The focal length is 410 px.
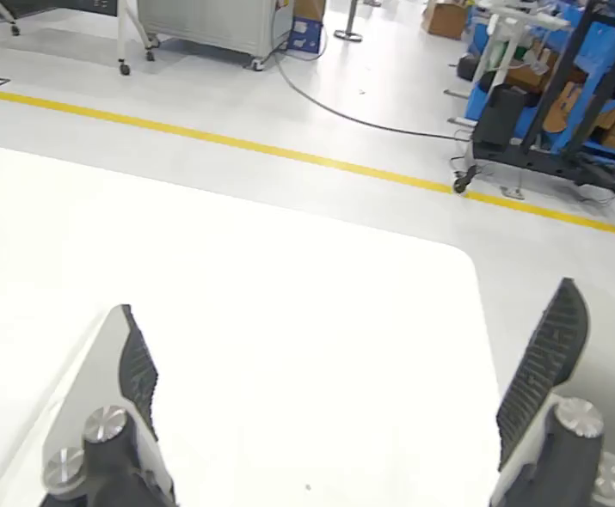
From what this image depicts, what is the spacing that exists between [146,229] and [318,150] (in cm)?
197.5

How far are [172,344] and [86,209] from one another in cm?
22.0

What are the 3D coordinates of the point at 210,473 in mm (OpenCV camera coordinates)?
(-65, 148, 267)

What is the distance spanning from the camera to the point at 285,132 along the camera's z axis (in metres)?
2.436

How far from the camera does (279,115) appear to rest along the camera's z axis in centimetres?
260.7

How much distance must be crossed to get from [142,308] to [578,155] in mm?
2523

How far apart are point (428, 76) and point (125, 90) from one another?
2689mm

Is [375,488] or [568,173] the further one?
[568,173]

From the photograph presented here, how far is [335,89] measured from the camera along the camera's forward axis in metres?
3.172

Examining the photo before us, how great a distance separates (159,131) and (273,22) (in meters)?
1.530

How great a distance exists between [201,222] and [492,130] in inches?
84.11

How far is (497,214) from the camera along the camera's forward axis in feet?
6.547

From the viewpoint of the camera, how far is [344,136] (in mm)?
2506

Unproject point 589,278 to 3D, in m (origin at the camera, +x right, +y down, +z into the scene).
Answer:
(1.192, 0.101, 1.683)

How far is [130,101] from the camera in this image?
2.463 metres

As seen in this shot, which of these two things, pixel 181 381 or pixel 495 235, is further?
pixel 495 235

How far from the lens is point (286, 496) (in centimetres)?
26.3

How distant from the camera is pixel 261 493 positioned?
0.262 metres

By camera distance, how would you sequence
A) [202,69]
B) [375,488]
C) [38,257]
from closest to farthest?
1. [375,488]
2. [38,257]
3. [202,69]

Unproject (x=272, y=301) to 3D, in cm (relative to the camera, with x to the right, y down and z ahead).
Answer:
(-3.2, 4.5, 39.5)

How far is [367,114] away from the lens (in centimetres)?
284.6

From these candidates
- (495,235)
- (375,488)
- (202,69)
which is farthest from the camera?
(202,69)

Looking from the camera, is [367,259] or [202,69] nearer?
[367,259]
